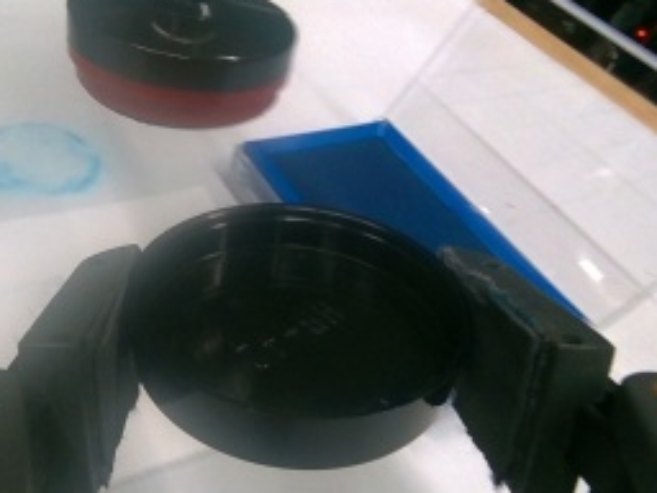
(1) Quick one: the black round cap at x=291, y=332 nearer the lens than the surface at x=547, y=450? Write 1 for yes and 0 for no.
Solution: 0
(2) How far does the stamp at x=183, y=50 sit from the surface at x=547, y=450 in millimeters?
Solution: about 92 mm
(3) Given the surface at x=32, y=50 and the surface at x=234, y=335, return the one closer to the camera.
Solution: the surface at x=234, y=335
